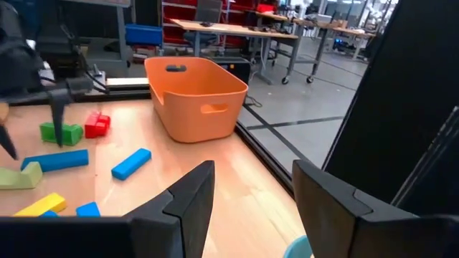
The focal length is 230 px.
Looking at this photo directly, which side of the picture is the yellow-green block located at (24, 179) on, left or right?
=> Left
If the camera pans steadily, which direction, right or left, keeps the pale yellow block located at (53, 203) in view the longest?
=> Left
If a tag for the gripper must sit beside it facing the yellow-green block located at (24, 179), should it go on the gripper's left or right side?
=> Left
